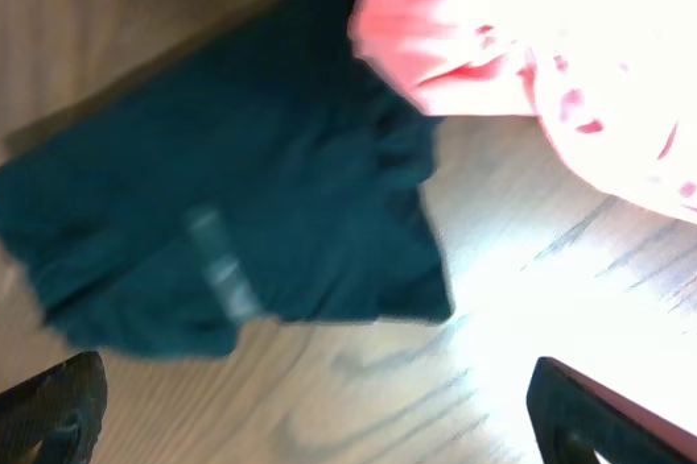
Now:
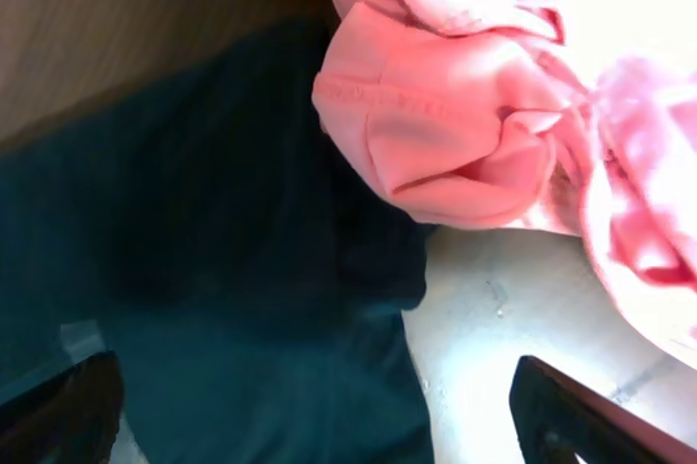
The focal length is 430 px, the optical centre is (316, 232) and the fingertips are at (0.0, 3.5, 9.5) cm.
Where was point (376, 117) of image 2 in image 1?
[406, 39]
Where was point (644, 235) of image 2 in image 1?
[574, 106]
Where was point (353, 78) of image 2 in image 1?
[385, 16]
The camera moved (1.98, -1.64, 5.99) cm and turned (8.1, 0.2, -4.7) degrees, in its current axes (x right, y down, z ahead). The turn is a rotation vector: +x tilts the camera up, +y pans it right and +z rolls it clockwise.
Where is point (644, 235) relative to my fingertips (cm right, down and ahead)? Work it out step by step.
Same point in image 1: (574, 106)
Lens distortion: small
Corrected for the turn = (574, 106) rotated by (-8.1, -0.2, 4.7) degrees = (572, 191)
Parallax in x = 572 - 644 = -72 px
Pixels from centre = 572 - 316 = 256 px
Depth = (focal length * move right - pixels from centre * move ahead) / parallax = (430 * 1.98 - 256 * 5.99) / (-72) = (851.4 - 1533.44) / (-72) = -682.04 / (-72) = 9.5 cm
Right of the camera = (x - centre x) * depth / focal length = (644 - 316) * 9.5 / 430 = 7.2 cm
Down from the camera = (y - centre y) * depth / focal length = (235 - 232) * 9.5 / 430 = 0.1 cm
From the fingertips = (right, down, depth) - fingertips = (7.2, 0.1, 9.5) - (0.0, 3.5, 9.5) = (7.2, -3.4, 0.0) cm
If I closed now, would that point be between the fingertips? no
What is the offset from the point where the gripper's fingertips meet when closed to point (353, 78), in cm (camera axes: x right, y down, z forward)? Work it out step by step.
Same point in image 1: (385, 16)
Lens distortion: small
Corrected for the turn = (385, 16) rotated by (-8.1, -0.2, 4.7) degrees = (394, 93)
Parallax in x = 394 - 353 = 41 px
Pixels from centre = 394 - 316 = 78 px
Depth = (focal length * move right - pixels from centre * move ahead) / parallax = (430 * 1.98 - 78 * 5.99) / 41 = (851.4 - 467.22) / 41 = 384.18 / 41 = 9.4 cm
Right of the camera = (x - centre x) * depth / focal length = (353 - 316) * 9.4 / 430 = 0.8 cm
Down from the camera = (y - centre y) * depth / focal length = (78 - 232) * 9.4 / 430 = -3.4 cm
From the fingertips = (right, down, depth) - fingertips = (0.8, -3.4, 9.4) - (0.0, 3.5, 9.5) = (0.8, -6.9, -0.1) cm
If I closed now, would that point be between the fingertips? no
